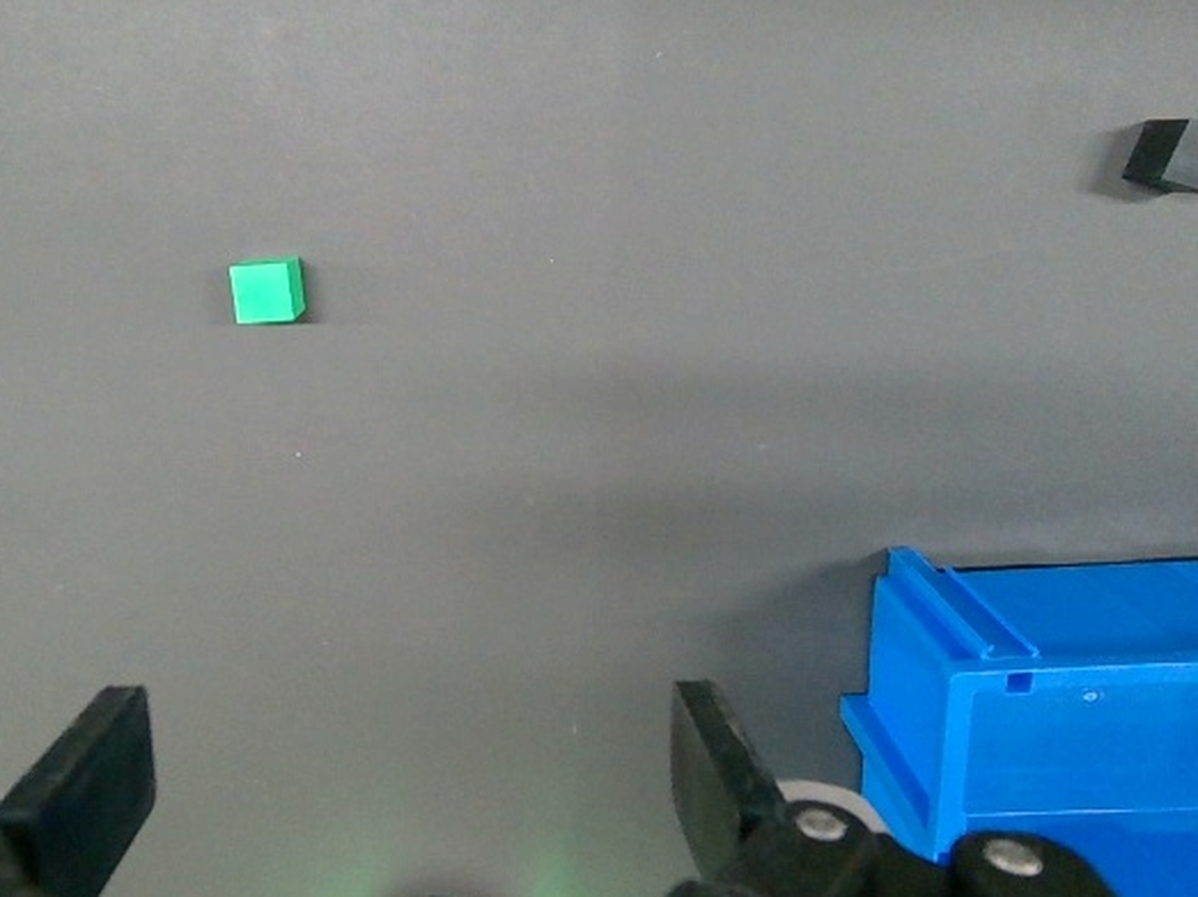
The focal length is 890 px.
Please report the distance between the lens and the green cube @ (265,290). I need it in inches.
I'd estimate 21.3 in.
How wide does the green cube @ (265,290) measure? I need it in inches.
About 1.7 in, judging by the image.
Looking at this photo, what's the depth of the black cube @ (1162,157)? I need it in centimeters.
It's 51.1 cm away.
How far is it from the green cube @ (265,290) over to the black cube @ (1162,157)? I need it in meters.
They're about 0.532 m apart.
